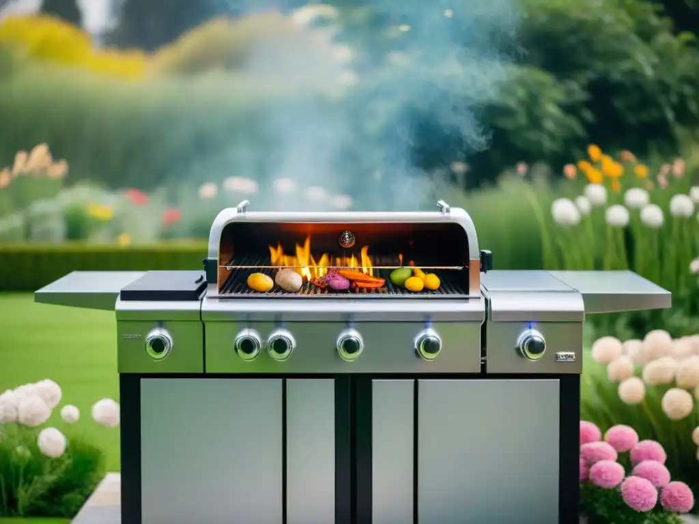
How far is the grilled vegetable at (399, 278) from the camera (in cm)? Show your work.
Opposite edges: (389, 275), (411, 275)
True size ~ 9.3 cm
Size in the image = 411 - 389 = 22 px
Focal length ~ 870 px
Depth = focal length * true size / size in the image = 870 * 9.3 / 22 = 367.8 cm
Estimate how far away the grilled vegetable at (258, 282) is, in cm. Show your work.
Opposite edges: (246, 282), (273, 282)
True size ~ 10.9 cm
Size in the image = 273 - 246 = 27 px
Depth = focal length * true size / size in the image = 870 * 10.9 / 27 = 351.2 cm
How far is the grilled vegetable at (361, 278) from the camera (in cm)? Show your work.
Opposite edges: (338, 270), (384, 283)
True size ~ 19.8 cm
Size in the image = sqrt((384 - 338)**2 + (283 - 270)**2) = 48 px
Depth = focal length * true size / size in the image = 870 * 19.8 / 48 = 358.9 cm
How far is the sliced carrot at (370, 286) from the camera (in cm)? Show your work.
Opposite edges: (352, 285), (382, 286)
True size ~ 12.2 cm
Size in the image = sqrt((382 - 352)**2 + (286 - 285)**2) = 30 px
Depth = focal length * true size / size in the image = 870 * 12.2 / 30 = 353.8 cm
